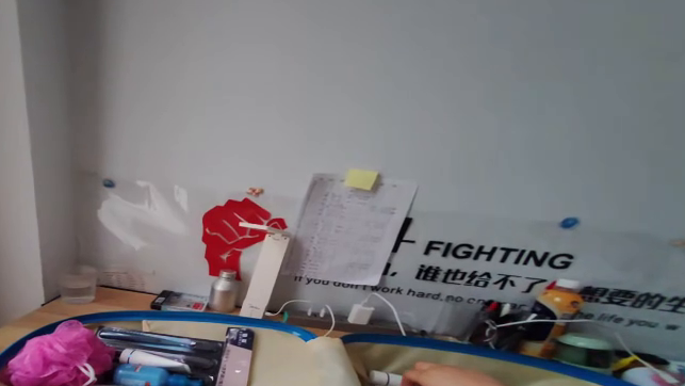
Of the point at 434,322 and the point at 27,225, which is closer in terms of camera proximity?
the point at 27,225

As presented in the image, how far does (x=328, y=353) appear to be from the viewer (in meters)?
0.43

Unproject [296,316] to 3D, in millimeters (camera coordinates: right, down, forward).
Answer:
(-83, 370, 751)

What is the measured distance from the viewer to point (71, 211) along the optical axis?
25.38 inches

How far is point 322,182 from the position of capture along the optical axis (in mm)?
756

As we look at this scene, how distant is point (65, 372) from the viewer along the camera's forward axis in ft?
0.85

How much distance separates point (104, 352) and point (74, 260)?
1.527 ft

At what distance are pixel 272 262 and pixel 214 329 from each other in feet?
0.93

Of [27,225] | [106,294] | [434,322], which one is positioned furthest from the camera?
[434,322]

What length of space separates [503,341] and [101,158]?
1080 millimetres

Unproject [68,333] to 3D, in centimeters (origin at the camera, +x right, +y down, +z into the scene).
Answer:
(-32.4, 21.8, 30.0)

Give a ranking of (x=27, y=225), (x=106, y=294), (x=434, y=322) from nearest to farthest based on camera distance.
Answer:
1. (x=27, y=225)
2. (x=106, y=294)
3. (x=434, y=322)

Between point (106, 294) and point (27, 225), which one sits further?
point (106, 294)

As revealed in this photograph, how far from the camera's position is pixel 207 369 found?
0.39 m

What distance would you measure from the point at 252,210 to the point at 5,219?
0.52 m

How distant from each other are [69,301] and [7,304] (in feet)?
0.43

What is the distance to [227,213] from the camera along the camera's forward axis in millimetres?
748

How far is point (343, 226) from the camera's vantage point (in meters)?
0.80

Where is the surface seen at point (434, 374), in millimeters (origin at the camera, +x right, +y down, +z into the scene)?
(121, 293, 429)

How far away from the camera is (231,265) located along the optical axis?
764mm

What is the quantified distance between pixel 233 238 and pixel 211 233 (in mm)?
54

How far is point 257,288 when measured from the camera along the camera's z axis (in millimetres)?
717
